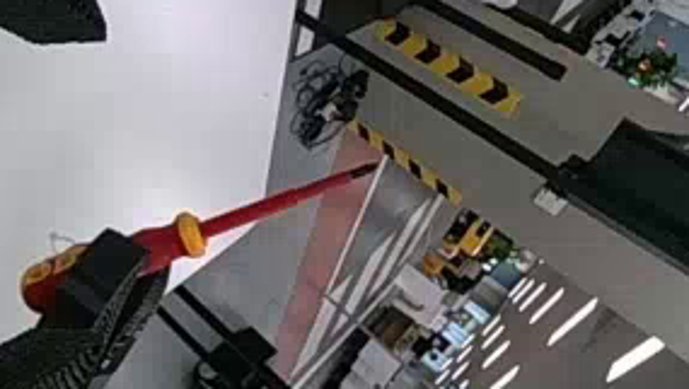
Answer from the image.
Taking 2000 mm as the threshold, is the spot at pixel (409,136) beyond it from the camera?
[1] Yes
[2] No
1
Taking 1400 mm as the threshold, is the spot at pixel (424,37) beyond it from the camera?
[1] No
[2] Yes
2
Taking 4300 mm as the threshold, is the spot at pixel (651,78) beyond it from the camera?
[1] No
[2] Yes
2
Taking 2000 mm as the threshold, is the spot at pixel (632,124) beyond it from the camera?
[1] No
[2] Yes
1
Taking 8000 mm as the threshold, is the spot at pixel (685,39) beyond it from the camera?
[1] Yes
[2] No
1
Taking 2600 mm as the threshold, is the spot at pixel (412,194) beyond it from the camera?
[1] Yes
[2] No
1
